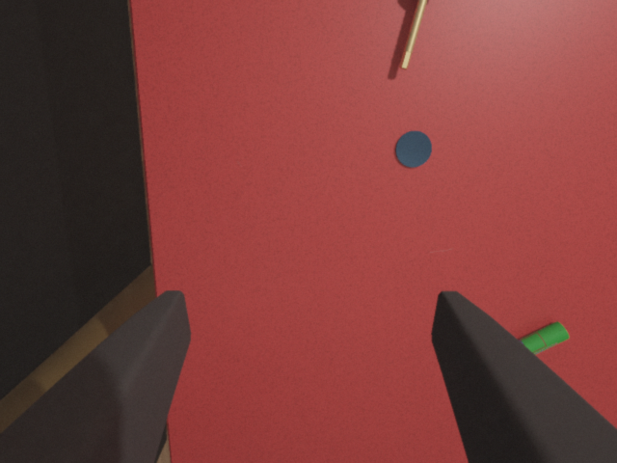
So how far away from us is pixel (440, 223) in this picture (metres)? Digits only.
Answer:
0.31
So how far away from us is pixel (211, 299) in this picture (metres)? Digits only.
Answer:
0.32
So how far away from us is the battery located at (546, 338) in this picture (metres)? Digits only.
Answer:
0.32
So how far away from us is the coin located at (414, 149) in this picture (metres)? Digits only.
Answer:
0.29
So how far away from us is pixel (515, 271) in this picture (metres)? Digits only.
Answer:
0.32
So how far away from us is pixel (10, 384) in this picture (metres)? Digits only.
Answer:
0.49
